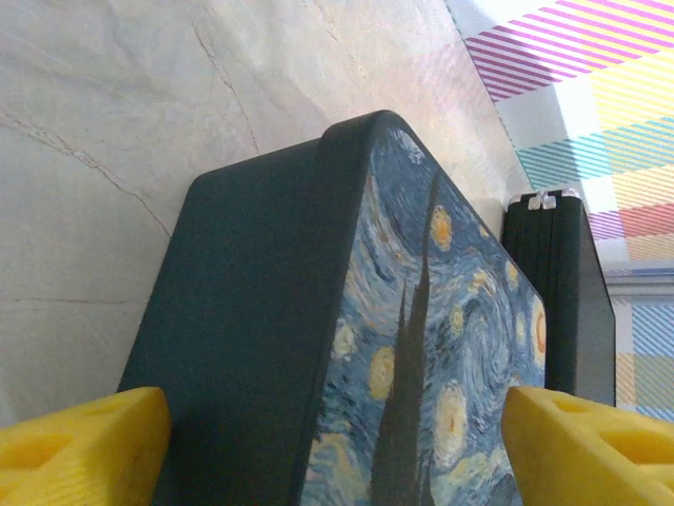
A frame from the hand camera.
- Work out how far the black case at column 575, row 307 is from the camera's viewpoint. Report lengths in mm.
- That's 331 mm.
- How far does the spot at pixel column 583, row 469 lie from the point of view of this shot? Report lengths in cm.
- Estimated at 6.6 cm.
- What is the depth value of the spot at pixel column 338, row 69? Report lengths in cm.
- About 21.2 cm from the camera.
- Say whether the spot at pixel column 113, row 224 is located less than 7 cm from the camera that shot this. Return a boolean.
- false
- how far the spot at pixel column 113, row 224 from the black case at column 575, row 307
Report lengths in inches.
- I get 13.4 in.
